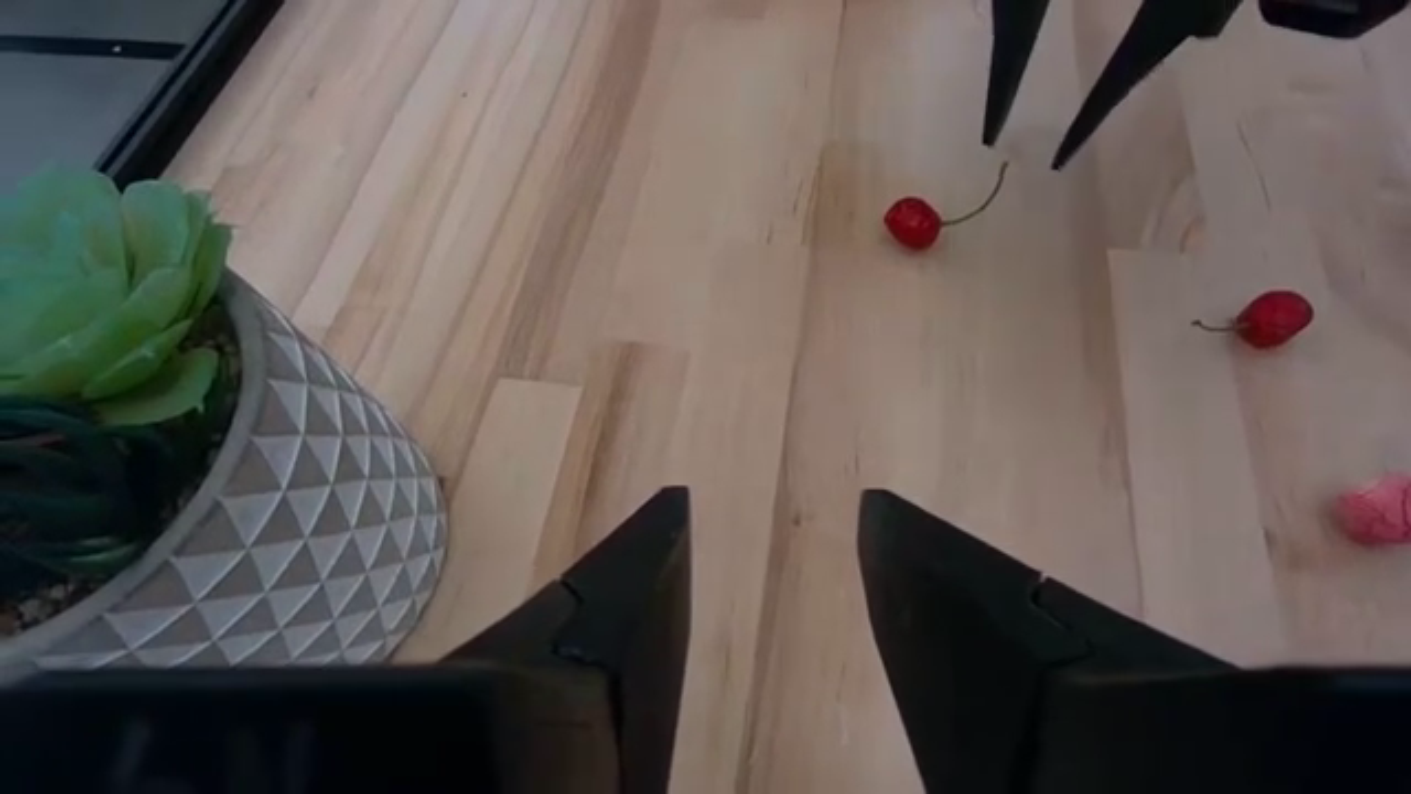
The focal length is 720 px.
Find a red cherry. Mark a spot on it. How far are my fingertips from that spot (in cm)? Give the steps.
Where the fingertips would meet: pixel (776, 528), depth ~ 11.0 cm
Red cherry: pixel (913, 221), depth ~ 33.3 cm
Ahead = object depth - fingertip depth = 33.3 - 11.0 = 22.3 cm
Right of the fingertips ~ 8.5 cm
Down from the fingertips ~ -10.4 cm
Total distance = sqrt(ahead**2 + right**2 + down**2) = sqrt(22.3**2 + 8.5**2 + (-10.4)**2) = 26.0 cm
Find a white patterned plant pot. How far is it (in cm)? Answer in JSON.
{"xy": [287, 574], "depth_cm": 20.5}
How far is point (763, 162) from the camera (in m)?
0.383
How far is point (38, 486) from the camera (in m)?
0.147
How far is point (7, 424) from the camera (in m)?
0.148
